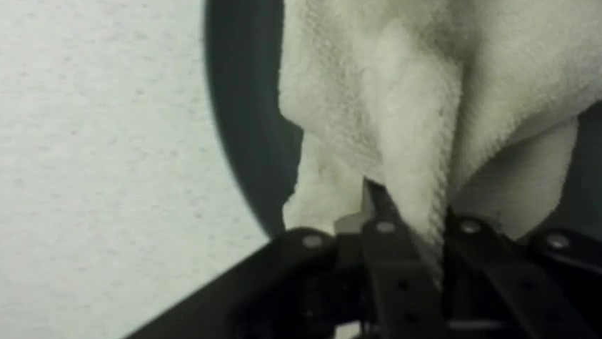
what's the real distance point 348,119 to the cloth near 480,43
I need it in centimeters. 4 centimetres
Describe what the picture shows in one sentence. A black gripper is at a cream-colored cloth that lies on a dark, round-edged surface, with a speckled whitish surface to the left.
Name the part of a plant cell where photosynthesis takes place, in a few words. The chloroplast
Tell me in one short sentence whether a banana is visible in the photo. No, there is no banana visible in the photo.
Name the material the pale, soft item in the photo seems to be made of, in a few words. Fluffy terry fabric
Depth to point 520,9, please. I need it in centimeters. 15 centimetres
